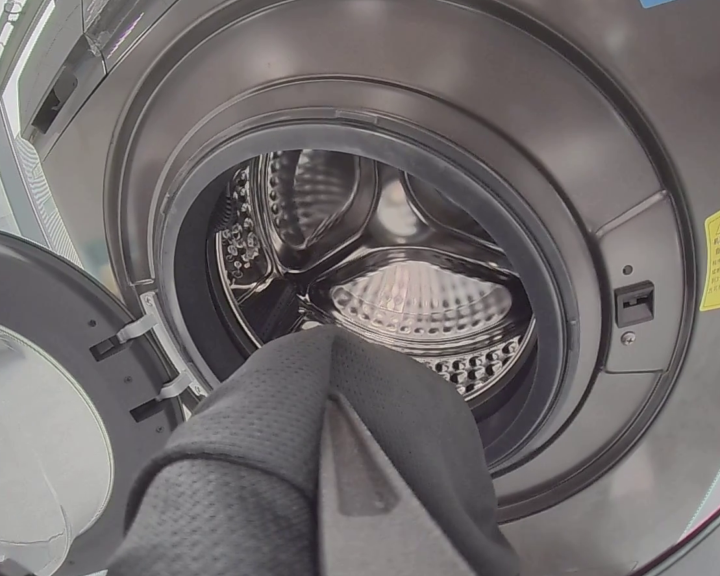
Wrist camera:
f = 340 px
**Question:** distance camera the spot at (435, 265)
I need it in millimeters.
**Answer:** 508

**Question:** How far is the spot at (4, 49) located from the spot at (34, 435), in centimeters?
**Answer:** 261.7

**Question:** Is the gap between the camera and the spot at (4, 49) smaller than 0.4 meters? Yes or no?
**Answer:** no

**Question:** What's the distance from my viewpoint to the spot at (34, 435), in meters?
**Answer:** 0.207

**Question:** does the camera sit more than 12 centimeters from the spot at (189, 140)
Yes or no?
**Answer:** yes

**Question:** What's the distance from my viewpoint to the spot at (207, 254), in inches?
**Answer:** 12.4

